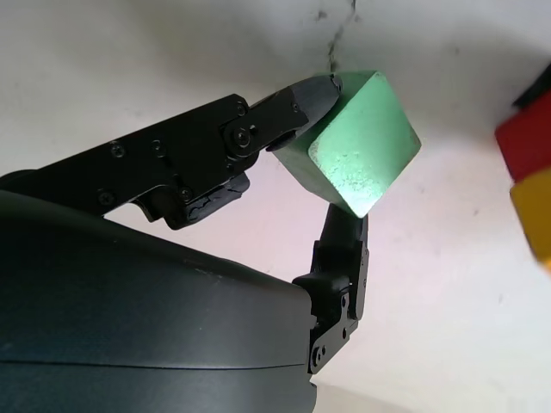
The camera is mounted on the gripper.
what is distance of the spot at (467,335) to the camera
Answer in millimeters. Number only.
383
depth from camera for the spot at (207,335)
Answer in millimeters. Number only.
67
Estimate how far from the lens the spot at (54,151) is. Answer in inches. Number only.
12
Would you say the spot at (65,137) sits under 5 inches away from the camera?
nope
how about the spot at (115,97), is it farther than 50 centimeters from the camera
nope
